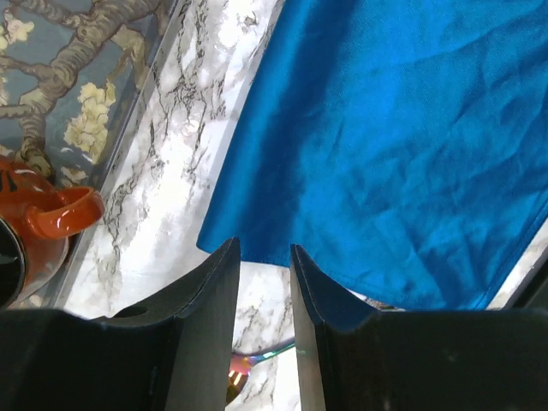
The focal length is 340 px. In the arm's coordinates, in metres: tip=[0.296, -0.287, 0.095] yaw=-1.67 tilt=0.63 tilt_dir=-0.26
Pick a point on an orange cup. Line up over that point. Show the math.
Orange cup: pixel (40, 216)
Going straight down, the gripper lands at: (254, 213)
Gap right in the picture ≈ -0.098 m
Gap up in the picture ≈ 0.016 m
Picture right, in the arm's axes = (cos(yaw), sin(yaw)) = (cos(-1.67), sin(-1.67)) = (-0.099, -0.995)
Picture up, in the arm's axes = (-sin(yaw), cos(yaw)) = (0.995, -0.099)
Move = gap right * picture right + gap up * picture up = -0.098 * (-0.099, -0.995) + 0.016 * (0.995, -0.099) = (0.026, 0.096) m
Target = tip + move = (0.296, -0.287) + (0.026, 0.096) = (0.322, -0.191) m
Distance to move = sqrt(0.026^2 + 0.096^2) = 0.099 m
Already lined up (within 0.02 m)? 0.099 >= 0.02, so no
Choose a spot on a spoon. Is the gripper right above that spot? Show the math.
Spoon: pixel (242, 364)
Going straight down, the gripper lands at: (254, 213)
Gap right in the picture ≈ -0.012 m
Gap up in the picture ≈ -0.120 m
Picture right, in the arm's axes = (cos(yaw), sin(yaw)) = (cos(-1.67), sin(-1.67)) = (-0.099, -0.995)
Picture up, in the arm's axes = (-sin(yaw), cos(yaw)) = (0.995, -0.099)
Move = gap right * picture right + gap up * picture up = -0.012 * (-0.099, -0.995) + (-0.120) * (0.995, -0.099) = (-0.118, 0.024) m
Target = tip + move = (0.296, -0.287) + (-0.118, 0.024) = (0.178, -0.263) m
Distance to move = sqrt((-0.118)^2 + 0.024^2) = 0.120 m
Lined up (within 0.02 m)? 0.120 >= 0.02, so no
